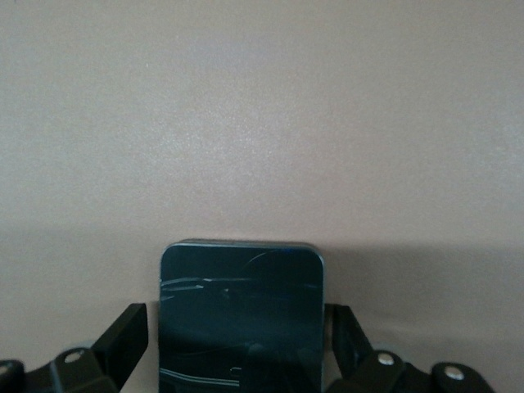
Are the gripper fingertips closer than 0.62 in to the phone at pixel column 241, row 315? no
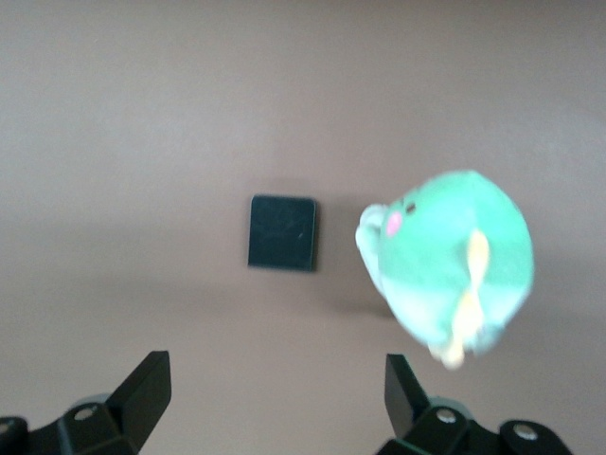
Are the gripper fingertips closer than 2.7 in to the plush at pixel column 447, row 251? no
